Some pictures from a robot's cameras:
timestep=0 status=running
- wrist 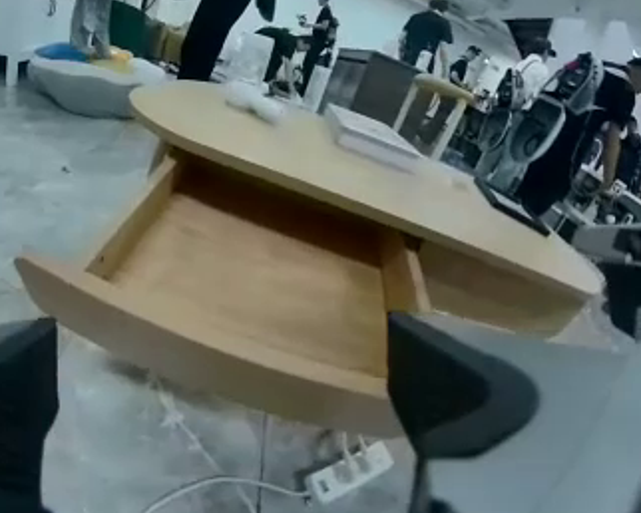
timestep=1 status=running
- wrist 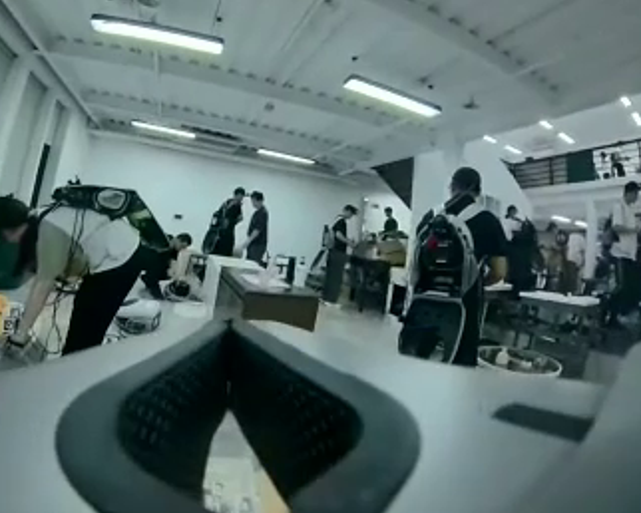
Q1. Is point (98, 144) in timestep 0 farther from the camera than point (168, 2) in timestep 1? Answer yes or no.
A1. no

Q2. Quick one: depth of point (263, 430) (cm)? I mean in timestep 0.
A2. 55.0 centimeters

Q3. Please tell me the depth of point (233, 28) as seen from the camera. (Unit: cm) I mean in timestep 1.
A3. 212.2 centimeters

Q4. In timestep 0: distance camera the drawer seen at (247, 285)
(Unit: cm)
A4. 34.3 centimeters

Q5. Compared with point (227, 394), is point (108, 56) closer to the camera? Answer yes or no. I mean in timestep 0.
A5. no

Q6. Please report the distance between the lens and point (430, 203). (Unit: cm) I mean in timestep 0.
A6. 46.6 centimeters

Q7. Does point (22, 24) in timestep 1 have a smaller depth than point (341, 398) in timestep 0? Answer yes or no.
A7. no

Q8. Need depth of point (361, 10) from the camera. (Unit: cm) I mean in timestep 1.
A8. 192.5 centimeters

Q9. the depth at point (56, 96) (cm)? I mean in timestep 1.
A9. 276.5 centimeters

